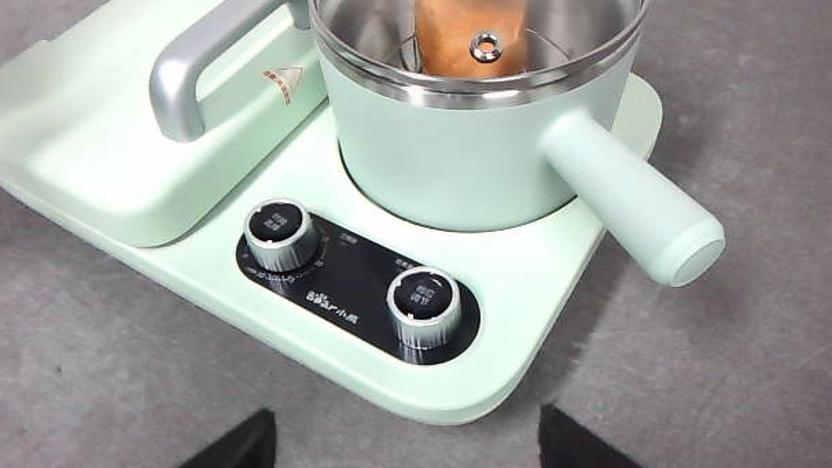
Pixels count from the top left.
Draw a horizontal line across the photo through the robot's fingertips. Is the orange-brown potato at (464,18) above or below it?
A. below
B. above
B
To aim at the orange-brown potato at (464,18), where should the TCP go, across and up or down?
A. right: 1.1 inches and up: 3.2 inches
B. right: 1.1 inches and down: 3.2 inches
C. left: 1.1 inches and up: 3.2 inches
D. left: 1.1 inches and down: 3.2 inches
A
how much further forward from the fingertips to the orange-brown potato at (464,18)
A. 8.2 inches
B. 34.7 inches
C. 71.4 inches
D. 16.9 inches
A
